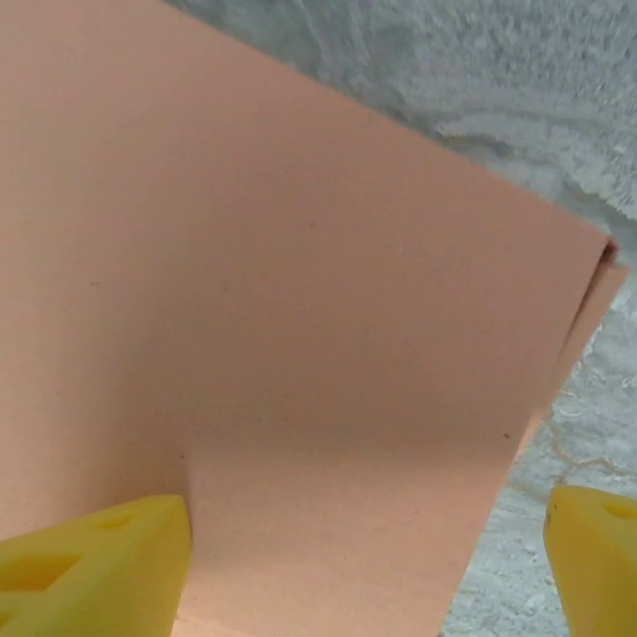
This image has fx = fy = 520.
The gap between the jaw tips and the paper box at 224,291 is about 4.9 cm.
